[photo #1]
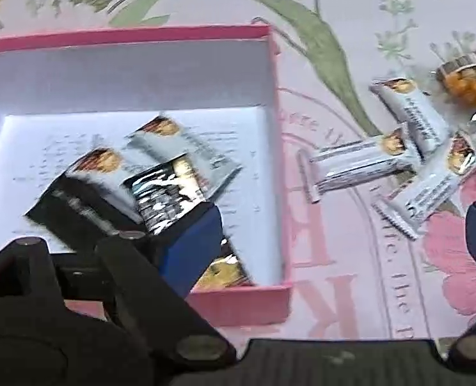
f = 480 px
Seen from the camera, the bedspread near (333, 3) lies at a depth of 20.3 in.
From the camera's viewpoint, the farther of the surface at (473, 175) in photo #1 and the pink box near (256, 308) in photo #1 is the surface at (473, 175) in photo #1.
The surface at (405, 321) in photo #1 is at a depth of 14.1 in.
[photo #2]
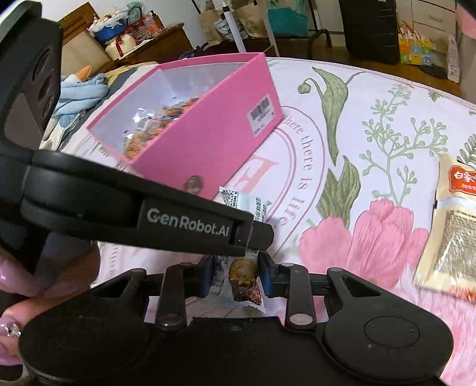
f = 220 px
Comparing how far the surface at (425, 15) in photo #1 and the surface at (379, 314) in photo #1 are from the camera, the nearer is the surface at (379, 314) in photo #1.
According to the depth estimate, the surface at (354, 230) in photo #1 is 15.6 in from the camera.
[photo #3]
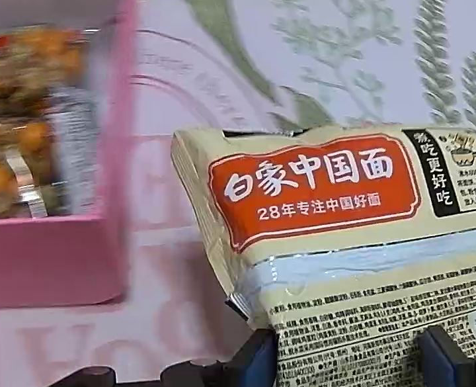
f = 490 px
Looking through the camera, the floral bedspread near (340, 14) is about 17.7 in away.
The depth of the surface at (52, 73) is 11.8 in.
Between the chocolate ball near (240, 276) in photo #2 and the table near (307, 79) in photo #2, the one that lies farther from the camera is the table.
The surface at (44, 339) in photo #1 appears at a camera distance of 2.7 in.
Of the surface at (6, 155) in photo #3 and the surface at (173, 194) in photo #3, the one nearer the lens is the surface at (6, 155) in photo #3.
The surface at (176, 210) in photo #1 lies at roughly 14.8 in from the camera.
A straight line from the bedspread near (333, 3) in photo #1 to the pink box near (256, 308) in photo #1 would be 14.7 in long.
